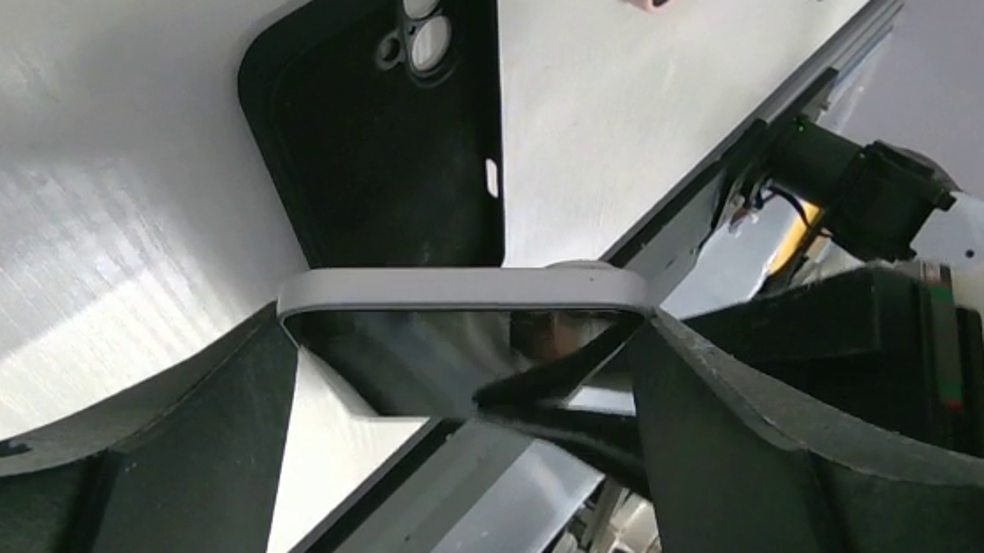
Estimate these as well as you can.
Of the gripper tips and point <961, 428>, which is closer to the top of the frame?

the gripper tips

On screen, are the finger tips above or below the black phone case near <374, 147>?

below

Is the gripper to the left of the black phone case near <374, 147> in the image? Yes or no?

no

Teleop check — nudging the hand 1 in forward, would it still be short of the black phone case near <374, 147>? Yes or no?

yes

